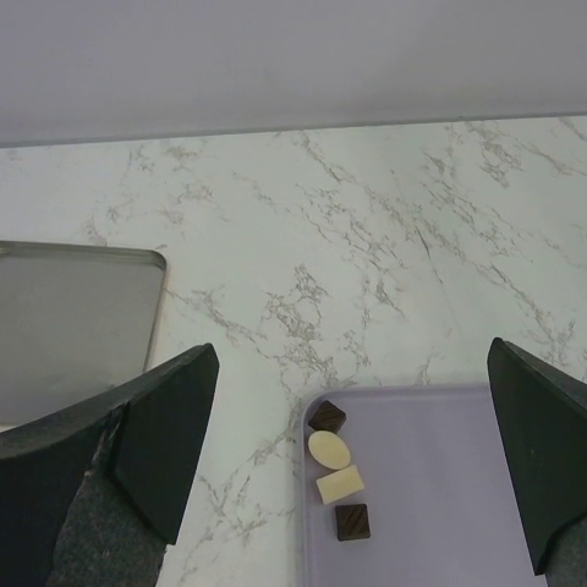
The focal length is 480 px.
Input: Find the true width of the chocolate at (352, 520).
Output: Best guess: 2.6 cm.
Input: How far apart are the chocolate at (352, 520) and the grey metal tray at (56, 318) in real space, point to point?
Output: Estimated: 33.4 cm.
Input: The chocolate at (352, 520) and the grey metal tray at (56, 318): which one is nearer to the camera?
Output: Pretty sure it's the chocolate.
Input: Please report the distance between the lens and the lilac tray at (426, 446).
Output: 44.1 cm, roughly.
